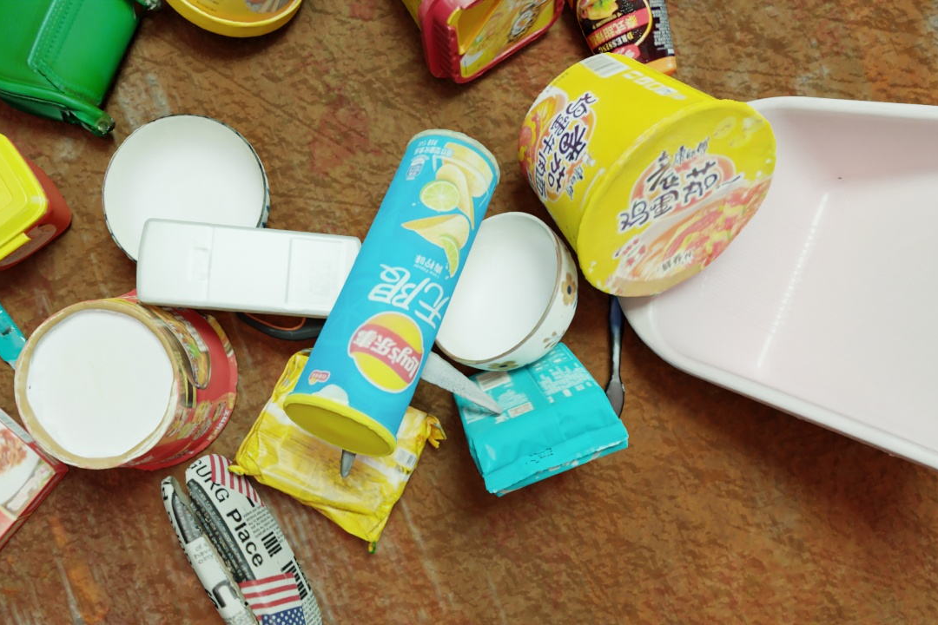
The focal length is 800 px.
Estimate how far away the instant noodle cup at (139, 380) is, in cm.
56.0
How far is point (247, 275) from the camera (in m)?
0.528
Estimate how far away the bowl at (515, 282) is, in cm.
56.7
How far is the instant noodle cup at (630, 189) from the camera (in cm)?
52.1
